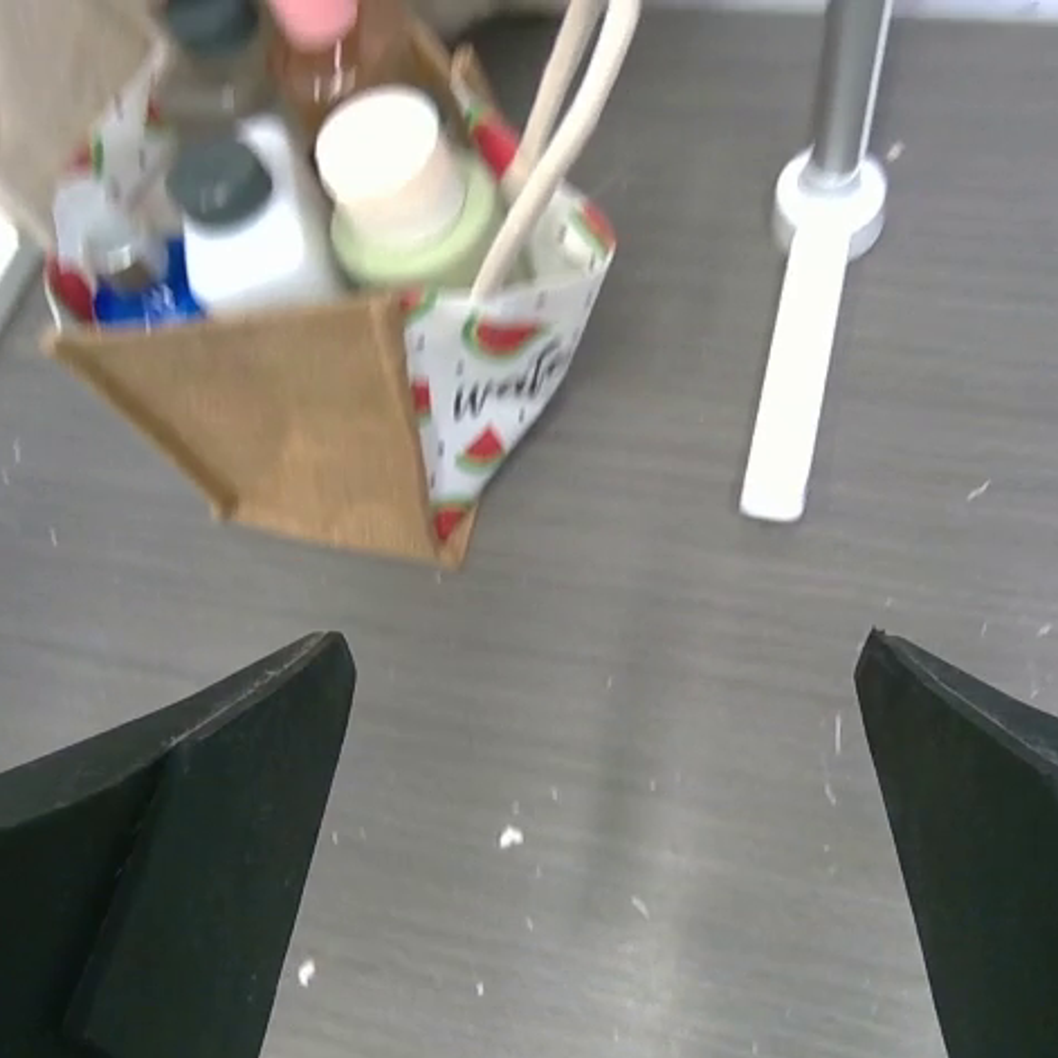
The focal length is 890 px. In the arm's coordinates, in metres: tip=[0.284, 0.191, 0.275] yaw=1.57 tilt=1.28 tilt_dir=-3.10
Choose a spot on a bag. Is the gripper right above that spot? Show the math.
Bag: at (353, 421)
Where the gripper would land: (694, 817)
Offset right in the image ~ -0.137 m
Offset up in the image ~ 0.160 m
Image right, in the arm's axes = (cos(yaw), sin(yaw)) = (cos(1.57), sin(1.57)) = (0.001, 1.000)
Image up, in the arm's axes = (-sin(yaw), cos(yaw)) = (-1.000, 0.001)
Move = offset right * image right + offset up * image up = -0.137 * (0.001, 1.000) + 0.160 * (-1.000, 0.001) = (-0.160, -0.137) m
New position = tip + move = (0.284, 0.191) + (-0.160, -0.137) = (0.124, 0.054) m
Distance to move = sqrt((-0.160)**2 + (-0.137)**2) = 0.211 m
Lined up (within 0.02 m)? 0.211 >= 0.02, so no
